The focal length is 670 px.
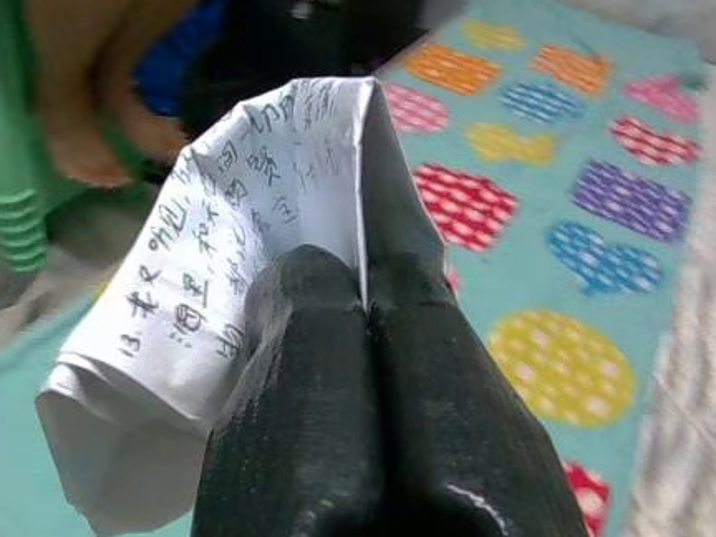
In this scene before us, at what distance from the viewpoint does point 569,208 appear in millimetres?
824

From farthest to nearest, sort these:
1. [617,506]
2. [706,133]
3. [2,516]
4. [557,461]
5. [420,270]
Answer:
[706,133]
[617,506]
[2,516]
[420,270]
[557,461]

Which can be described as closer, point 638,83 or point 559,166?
point 559,166

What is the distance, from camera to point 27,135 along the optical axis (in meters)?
1.028

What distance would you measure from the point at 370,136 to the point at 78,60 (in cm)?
88.8

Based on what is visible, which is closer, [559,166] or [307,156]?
[307,156]

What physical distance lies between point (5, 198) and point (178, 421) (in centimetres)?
111.2

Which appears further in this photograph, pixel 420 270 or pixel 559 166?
pixel 559 166

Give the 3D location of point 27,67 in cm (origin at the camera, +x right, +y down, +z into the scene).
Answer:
(-49.5, -30.1, 96.4)

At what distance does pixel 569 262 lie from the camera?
2.434 ft

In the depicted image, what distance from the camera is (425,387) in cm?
6.4

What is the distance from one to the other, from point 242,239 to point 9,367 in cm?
47.8

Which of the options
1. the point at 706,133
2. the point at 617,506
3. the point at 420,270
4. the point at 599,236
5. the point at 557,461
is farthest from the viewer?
the point at 706,133

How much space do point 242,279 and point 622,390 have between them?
1.878 feet

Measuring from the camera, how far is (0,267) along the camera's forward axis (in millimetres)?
1167

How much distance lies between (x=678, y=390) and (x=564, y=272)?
0.515 feet

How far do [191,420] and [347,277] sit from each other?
3.1cm

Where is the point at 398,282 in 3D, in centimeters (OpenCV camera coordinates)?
(0.5, 0.2, 9.3)

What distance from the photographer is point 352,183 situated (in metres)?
0.104

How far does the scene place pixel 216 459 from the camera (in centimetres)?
6.4

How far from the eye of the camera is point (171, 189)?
0.349 ft

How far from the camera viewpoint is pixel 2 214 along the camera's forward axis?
1070 mm

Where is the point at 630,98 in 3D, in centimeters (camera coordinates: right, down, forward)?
(41.9, -26.4, 108.3)
